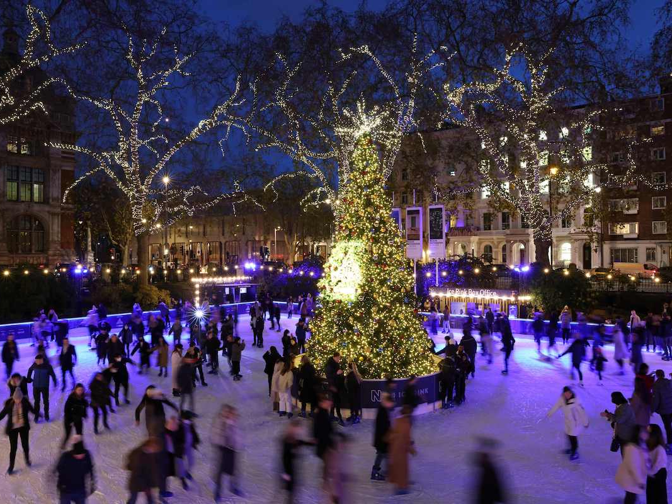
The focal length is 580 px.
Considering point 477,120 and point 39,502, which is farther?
point 477,120

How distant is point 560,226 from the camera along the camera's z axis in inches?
2049

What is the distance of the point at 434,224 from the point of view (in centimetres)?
2454

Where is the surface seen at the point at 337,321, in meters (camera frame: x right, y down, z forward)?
(0.04, 1.53, 12.85)

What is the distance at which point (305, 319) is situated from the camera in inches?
953

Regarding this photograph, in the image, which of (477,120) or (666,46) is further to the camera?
(477,120)

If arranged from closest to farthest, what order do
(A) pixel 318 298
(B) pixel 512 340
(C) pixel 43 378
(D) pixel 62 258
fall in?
(C) pixel 43 378
(A) pixel 318 298
(B) pixel 512 340
(D) pixel 62 258

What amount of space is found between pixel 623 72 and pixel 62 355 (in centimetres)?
2428

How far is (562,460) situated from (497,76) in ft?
75.6

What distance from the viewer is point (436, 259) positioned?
103ft

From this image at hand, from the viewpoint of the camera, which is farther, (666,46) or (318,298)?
(666,46)

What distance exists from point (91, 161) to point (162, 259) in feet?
140

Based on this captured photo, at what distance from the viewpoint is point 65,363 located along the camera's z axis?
47.1ft

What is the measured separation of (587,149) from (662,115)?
1519 cm

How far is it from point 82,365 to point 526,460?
13.7 metres

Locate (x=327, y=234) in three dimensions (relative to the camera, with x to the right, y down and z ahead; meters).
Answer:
(-0.86, -1.85, 62.41)

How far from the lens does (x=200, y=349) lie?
684 inches

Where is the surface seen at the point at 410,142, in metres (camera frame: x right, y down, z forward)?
(4.69, -6.93, 36.69)

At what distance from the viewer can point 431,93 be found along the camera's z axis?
32.0 metres

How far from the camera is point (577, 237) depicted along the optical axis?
50810 mm

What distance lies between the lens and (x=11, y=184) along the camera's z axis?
46.1m

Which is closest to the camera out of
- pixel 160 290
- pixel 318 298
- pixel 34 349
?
pixel 318 298

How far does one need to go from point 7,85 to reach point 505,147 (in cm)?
2320
